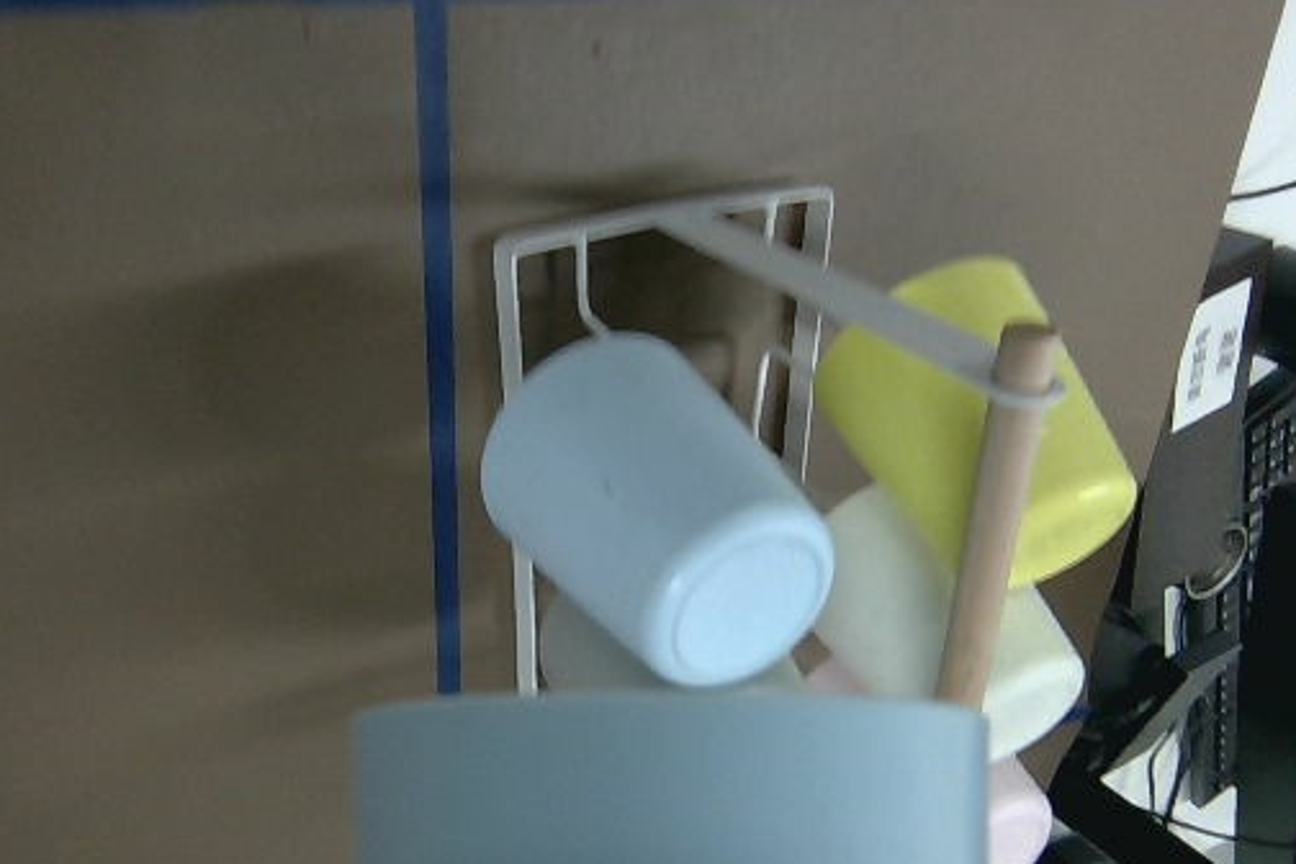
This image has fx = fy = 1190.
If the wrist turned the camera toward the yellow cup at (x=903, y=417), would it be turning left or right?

right

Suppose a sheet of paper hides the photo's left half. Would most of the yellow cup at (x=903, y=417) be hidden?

no

